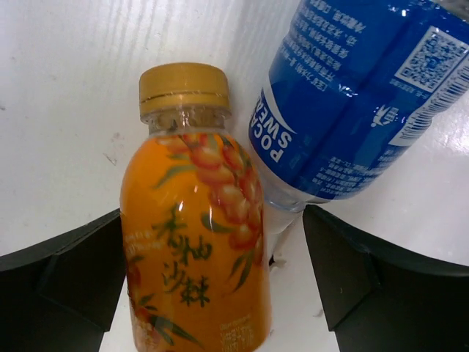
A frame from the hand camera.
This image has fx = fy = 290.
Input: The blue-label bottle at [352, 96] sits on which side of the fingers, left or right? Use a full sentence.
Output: Relative to the end effector, the blue-label bottle at [352, 96] falls on the right.
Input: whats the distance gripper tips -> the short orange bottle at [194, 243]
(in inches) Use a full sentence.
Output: The gap from the gripper tips to the short orange bottle at [194, 243] is around 2.0 in.
